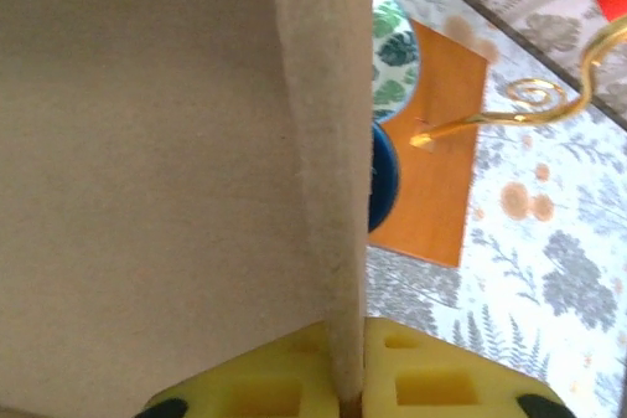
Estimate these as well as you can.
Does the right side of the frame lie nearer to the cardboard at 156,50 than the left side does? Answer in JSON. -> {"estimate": "no"}
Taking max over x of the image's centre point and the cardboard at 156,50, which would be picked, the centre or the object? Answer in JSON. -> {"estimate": "the centre"}
